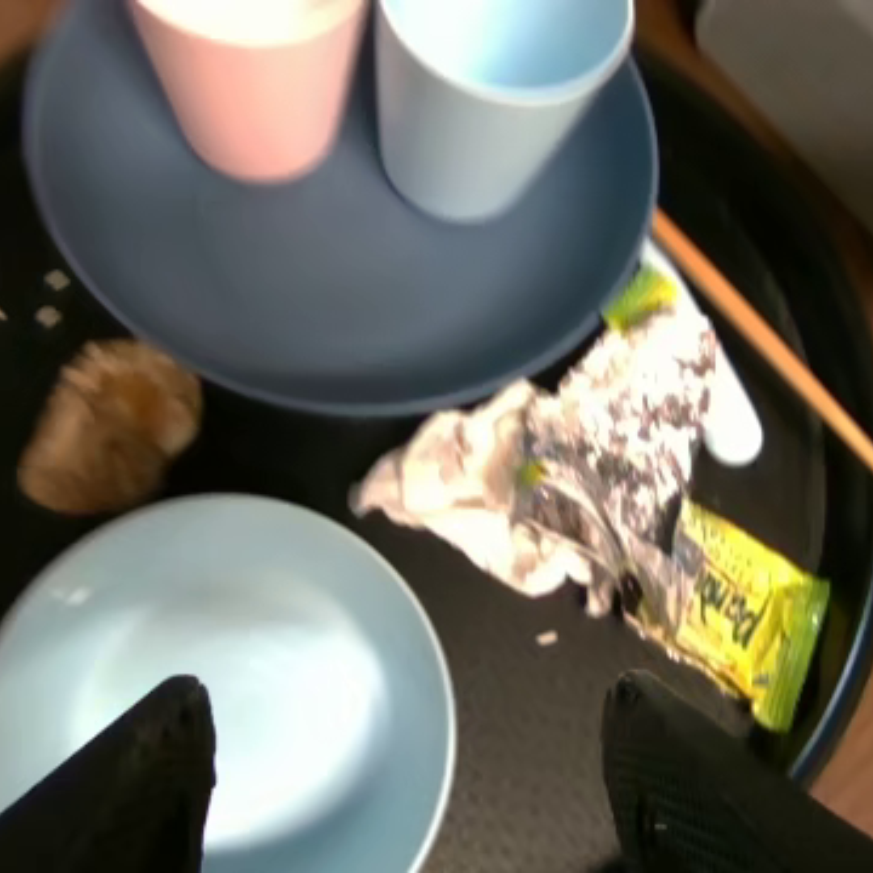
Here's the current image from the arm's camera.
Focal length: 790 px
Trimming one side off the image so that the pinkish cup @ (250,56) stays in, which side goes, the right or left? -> right
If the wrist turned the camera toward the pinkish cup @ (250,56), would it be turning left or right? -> left
